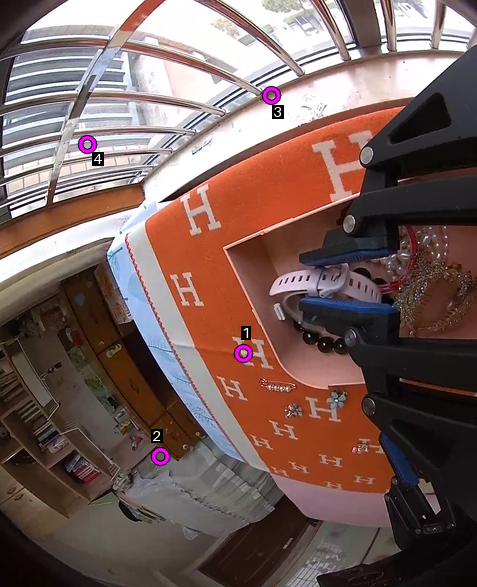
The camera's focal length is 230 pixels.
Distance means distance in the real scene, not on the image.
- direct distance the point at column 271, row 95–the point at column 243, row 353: 56.9 cm.
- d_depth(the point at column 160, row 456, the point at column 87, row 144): 66.8 cm.
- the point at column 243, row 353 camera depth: 27.3 cm.
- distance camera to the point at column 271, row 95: 40.7 cm.
